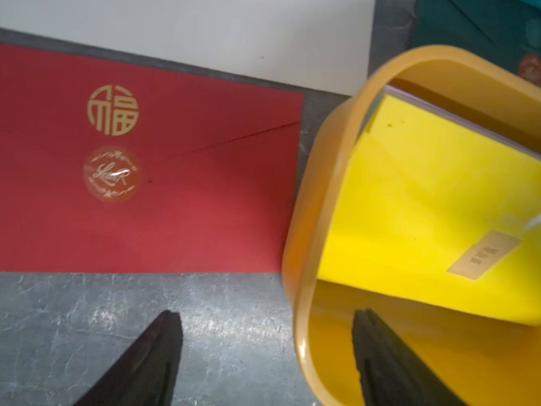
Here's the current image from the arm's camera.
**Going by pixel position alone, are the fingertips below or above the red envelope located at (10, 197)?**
Below.

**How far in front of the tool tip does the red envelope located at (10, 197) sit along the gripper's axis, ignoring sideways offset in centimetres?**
About 5.6 cm.

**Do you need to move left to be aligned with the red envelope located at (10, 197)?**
Yep.

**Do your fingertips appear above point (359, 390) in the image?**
Yep.

